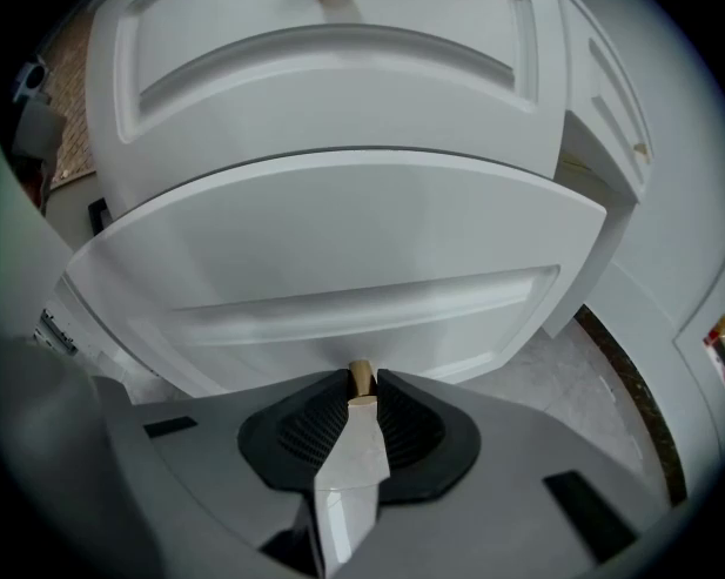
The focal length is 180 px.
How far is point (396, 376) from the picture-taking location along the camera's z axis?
0.314 ft

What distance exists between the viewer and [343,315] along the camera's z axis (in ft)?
0.345

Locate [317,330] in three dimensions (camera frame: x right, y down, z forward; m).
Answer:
(-0.027, 0.025, 0.106)

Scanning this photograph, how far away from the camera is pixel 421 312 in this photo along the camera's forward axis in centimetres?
10.8

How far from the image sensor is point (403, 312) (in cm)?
10.8

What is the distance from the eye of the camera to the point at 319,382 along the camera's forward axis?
8.8cm

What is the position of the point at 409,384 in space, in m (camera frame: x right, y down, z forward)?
(0.024, 0.049, 0.084)

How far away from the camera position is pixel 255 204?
0.194 ft

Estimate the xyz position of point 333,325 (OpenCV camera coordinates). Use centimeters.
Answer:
(-1.8, 2.2, 10.6)

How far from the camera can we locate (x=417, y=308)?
0.355 ft

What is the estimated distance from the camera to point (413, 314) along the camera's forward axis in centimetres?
10.8

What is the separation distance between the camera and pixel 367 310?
0.106 metres
